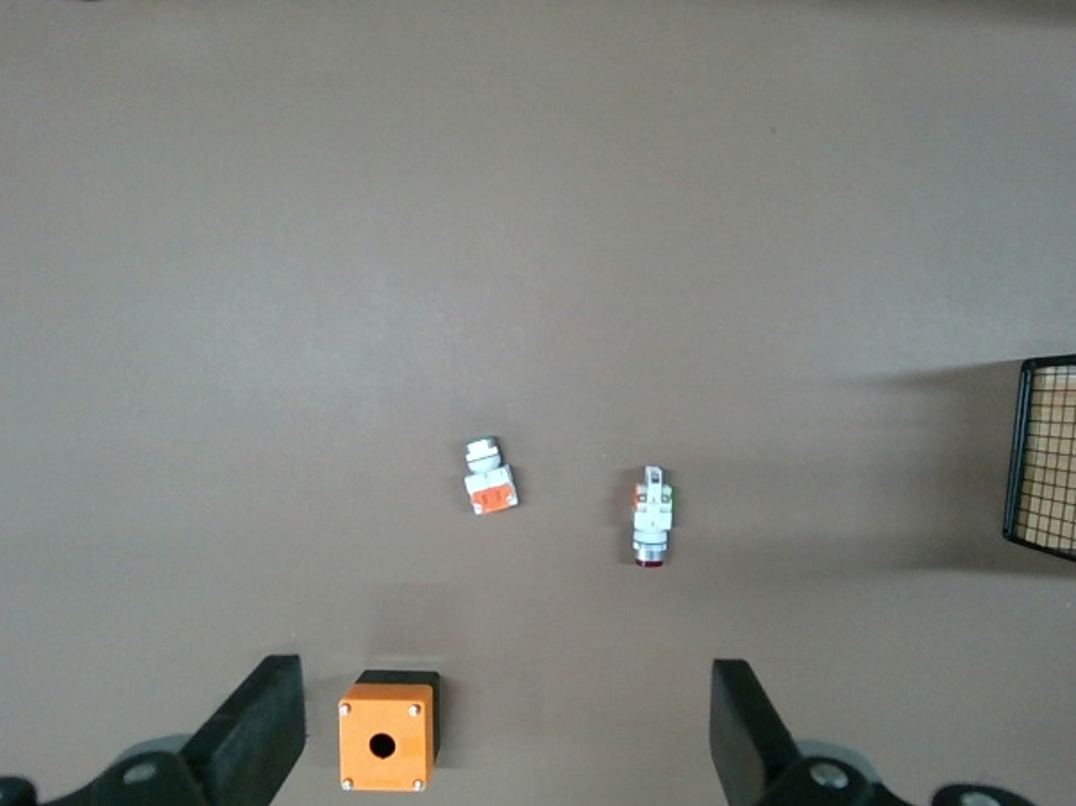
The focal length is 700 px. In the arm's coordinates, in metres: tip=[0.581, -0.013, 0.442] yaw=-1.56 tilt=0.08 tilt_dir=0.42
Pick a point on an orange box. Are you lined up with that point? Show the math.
Orange box: pixel (388, 713)
Where the gripper would land: (555, 497)
Error right in the image ≈ -0.139 m
Error up in the image ≈ -0.171 m
Image right, in the arm's axes = (cos(yaw), sin(yaw)) = (cos(-1.56), sin(-1.56)) = (0.011, -1.000)
Image up, in the arm's axes = (-sin(yaw), cos(yaw)) = (1.000, 0.011)
Move = error right × image right + error up × image up = -0.139 × (0.011, -1.000) + (-0.171) × (1.000, 0.011) = (-0.173, 0.137) m
New position = tip + move = (0.581, -0.013) + (-0.173, 0.137) = (0.408, 0.124) m
Distance to move = √((-0.173)² + 0.137²) = 0.221 m
Lined up (within 0.02 m)? 0.221 ≥ 0.02, so no
